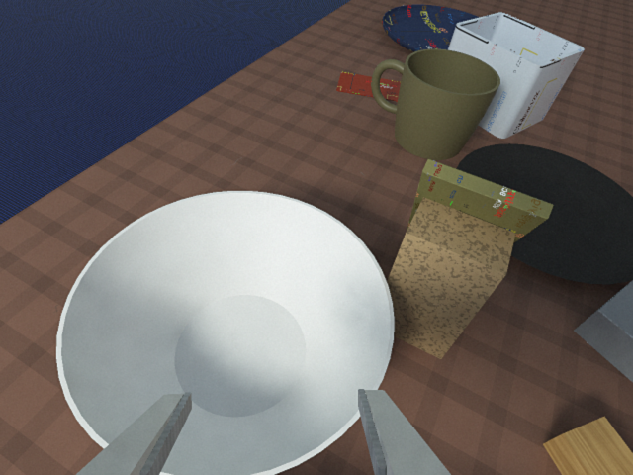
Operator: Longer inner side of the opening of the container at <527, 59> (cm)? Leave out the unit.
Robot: 11.1
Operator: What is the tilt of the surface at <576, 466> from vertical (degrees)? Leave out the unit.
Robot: 0
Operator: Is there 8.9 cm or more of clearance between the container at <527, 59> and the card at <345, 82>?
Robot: nope
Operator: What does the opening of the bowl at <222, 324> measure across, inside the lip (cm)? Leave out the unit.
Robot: 17.6
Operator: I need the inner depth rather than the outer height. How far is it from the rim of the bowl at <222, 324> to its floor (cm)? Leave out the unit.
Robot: 6.4
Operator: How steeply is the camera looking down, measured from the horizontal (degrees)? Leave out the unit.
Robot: 49
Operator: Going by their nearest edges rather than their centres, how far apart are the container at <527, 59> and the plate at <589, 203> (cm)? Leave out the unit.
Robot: 3.3
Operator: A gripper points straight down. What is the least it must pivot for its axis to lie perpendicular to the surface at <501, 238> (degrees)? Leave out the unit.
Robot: 0
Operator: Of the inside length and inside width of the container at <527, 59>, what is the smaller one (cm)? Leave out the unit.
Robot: 9.1
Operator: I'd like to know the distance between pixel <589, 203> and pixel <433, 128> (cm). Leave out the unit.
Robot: 18.0
